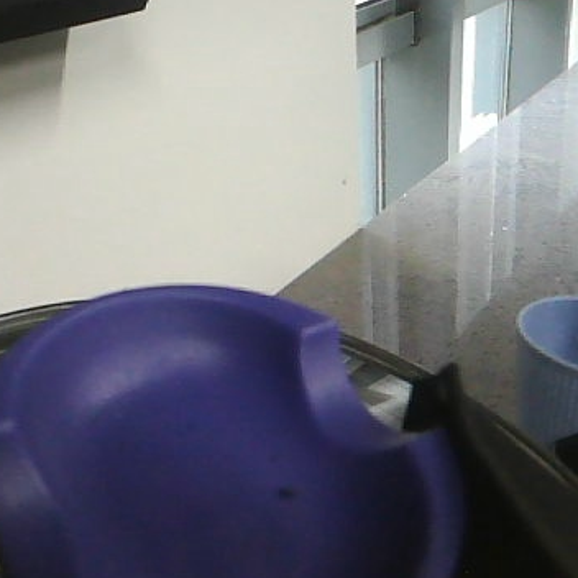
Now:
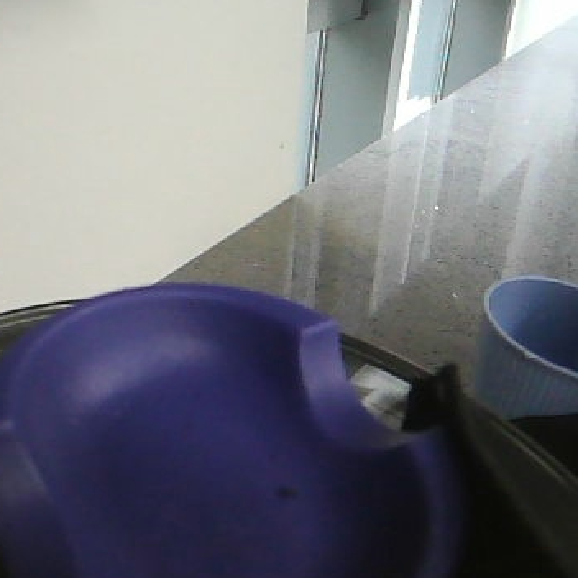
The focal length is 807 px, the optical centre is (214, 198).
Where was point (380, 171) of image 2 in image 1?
[445, 197]
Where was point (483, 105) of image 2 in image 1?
[545, 121]
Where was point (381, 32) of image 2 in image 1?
[436, 56]
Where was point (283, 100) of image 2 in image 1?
[342, 140]
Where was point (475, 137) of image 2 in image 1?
[539, 153]
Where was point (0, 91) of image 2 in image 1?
[82, 164]
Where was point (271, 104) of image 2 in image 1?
[331, 144]
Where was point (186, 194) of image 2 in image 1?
[257, 238]
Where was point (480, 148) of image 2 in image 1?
[545, 164]
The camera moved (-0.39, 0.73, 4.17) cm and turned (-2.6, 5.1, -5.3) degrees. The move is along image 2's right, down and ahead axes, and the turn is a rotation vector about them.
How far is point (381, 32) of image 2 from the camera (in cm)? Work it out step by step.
Same point in image 1: (436, 56)
Lens distortion: small
Without the rotation = (436, 56) rotated by (2.6, -5.1, 5.3) degrees = (376, 39)
Shift in y = 39 − 32 = 7 px, too small to triangulate
Estimated depth ≈ 173.8 cm
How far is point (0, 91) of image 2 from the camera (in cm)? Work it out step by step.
Same point in image 1: (82, 164)
Lens distortion: small
Without the rotation = (82, 164) rotated by (2.6, -5.1, 5.3) degrees = (12, 111)
Shift in y = 111 − 91 = 20 px
Pixels from centre = 111 − 198 = -87 px
Depth = (focal length × move down − pixels from centre × move ahead) ÷ shift = (807 × 0.73 − (-87) × 4.17) ÷ 20 = (589.11 − (-362.79)) ÷ 20 = 951.9 ÷ 20 = 47.6 cm
